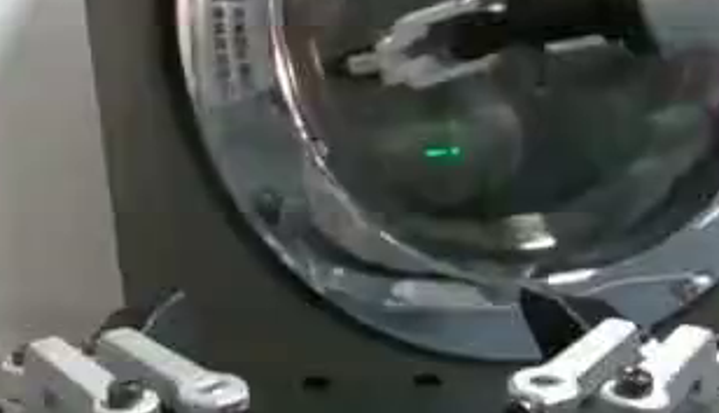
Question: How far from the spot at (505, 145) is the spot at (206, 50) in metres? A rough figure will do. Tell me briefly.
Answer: Around 0.25 metres, point to point.

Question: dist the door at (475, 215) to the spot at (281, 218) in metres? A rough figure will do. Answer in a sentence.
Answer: I'd say 0.17 metres.

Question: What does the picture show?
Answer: It shows white gripper fingers in front of a round glass door on a dark appliance.

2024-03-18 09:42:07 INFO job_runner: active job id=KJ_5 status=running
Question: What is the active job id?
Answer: The active job id is KJ_5.

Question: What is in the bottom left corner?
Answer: It is a white mechanical gripper finger with dark fasteners.

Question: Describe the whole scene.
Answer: A large round glass door with a shiny rim is set in a dark grey front panel, much like a front-loading washing machine. The glass shows reflections, including a white gripper-like shape and a small green light. White gripper parts stick up from the bottom left and bottom right, and a pale surface runs along the left side.

